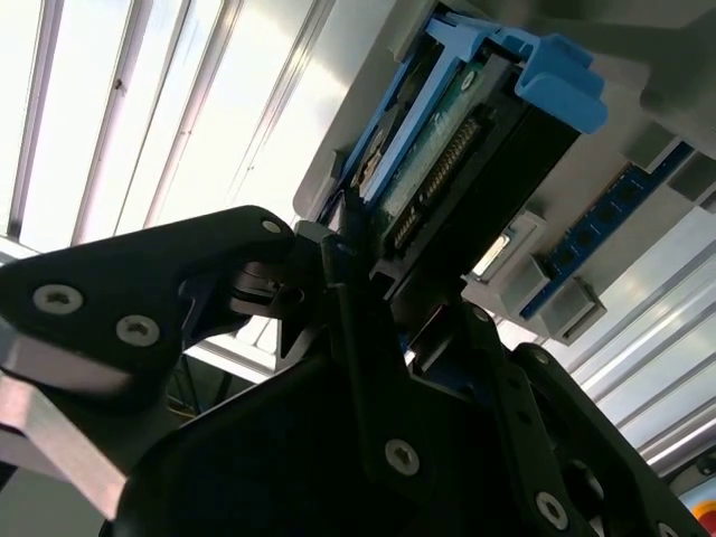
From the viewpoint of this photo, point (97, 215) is 29 centimetres away.
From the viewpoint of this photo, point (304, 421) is 7 centimetres away.
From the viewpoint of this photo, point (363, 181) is 18 centimetres away.
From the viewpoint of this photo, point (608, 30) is 15 centimetres away.
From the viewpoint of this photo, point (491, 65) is 10 centimetres away.
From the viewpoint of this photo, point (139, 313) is 7 centimetres away.
